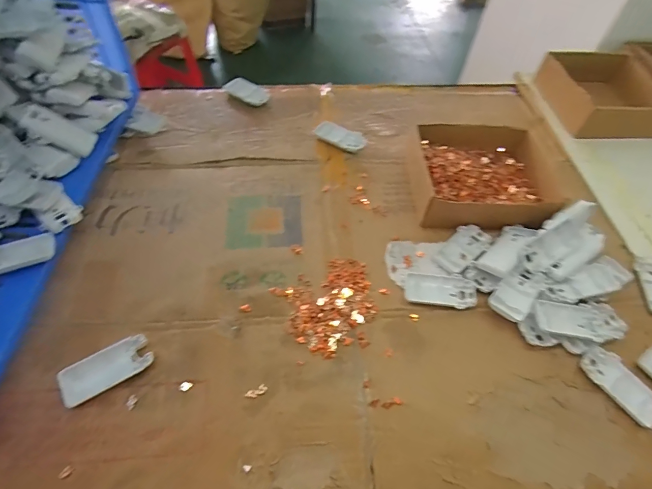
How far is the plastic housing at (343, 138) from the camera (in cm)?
71.1
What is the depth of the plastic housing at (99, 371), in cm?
45.1
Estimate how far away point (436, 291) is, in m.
0.537
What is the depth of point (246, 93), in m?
0.805
